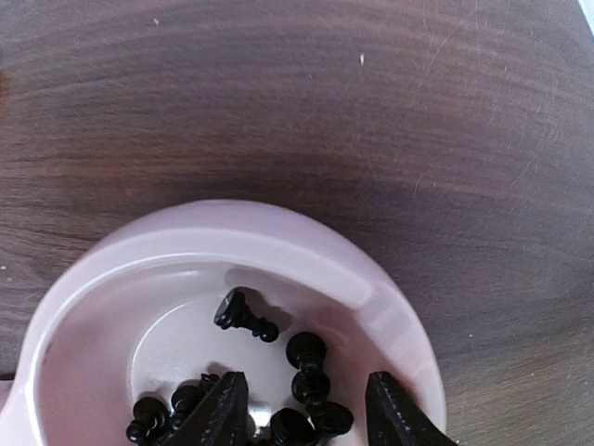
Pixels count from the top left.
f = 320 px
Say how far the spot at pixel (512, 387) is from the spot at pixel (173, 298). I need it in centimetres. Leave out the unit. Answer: 17.8
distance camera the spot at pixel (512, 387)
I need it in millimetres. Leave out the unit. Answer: 131
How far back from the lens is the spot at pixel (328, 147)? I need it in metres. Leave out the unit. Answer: 0.131
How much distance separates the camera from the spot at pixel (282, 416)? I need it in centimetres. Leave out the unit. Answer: 10.8
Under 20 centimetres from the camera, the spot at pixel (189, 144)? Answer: Yes.
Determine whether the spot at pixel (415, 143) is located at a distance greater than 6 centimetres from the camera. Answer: Yes.
